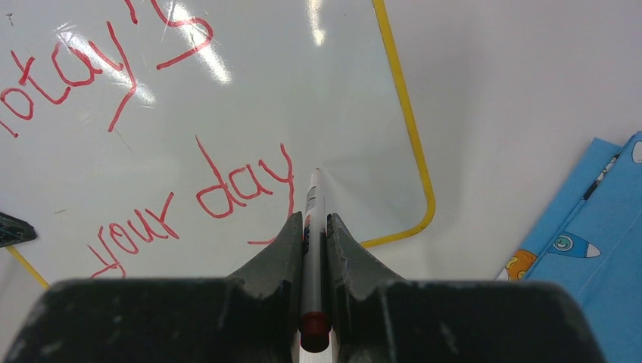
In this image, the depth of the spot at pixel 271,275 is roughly 79 millimetres.
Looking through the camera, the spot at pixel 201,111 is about 215 millimetres away.
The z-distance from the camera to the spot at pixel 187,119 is 220 millimetres.
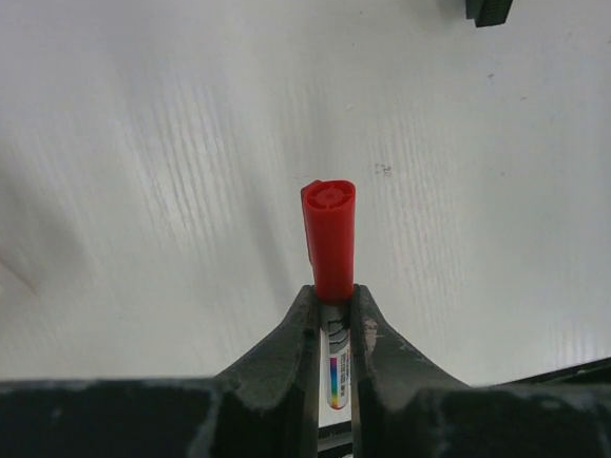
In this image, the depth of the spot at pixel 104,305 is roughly 235 millimetres.
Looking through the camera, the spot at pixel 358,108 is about 215 millimetres away.
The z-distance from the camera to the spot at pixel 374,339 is 96 millimetres.
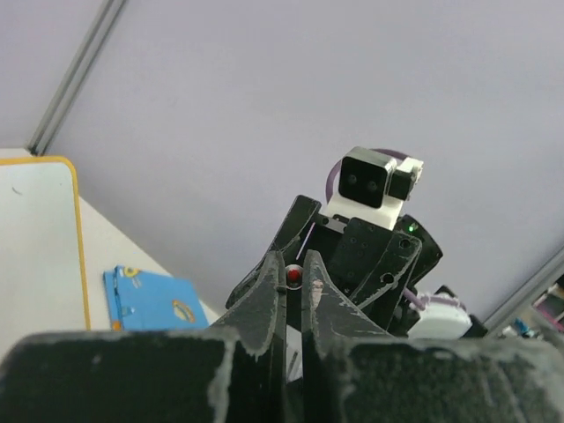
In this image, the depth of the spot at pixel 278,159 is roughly 799 millimetres.
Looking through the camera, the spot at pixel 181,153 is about 852 millimetres away.
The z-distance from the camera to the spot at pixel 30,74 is 790 millimetres.
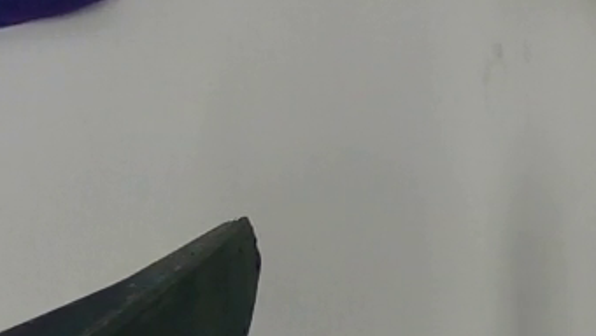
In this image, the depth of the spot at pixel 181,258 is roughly 127 millimetres.
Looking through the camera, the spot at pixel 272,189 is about 341 millimetres away.
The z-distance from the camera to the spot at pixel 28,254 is 352 millimetres.
